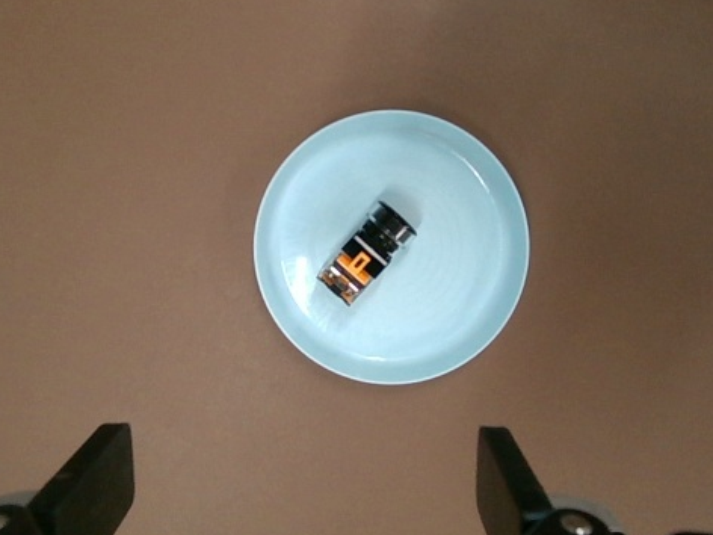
### So how far is the spot at pixel 203,91 from the spot at 367,254, in metres?
0.162

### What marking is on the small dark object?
It has orange and white markings on black.

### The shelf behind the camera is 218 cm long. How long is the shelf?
218 cm.

### How far away from the viewer does the spot at 367,254 sit, in metres?
0.374

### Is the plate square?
No, it's round.

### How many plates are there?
One plate.

